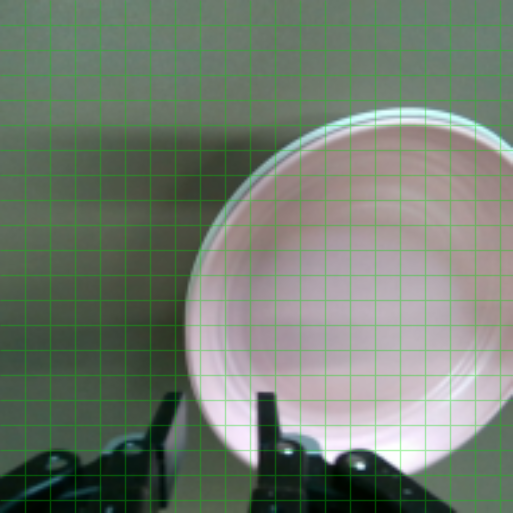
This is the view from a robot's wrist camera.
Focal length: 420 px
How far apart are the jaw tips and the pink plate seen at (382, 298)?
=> approx. 11.6 centimetres
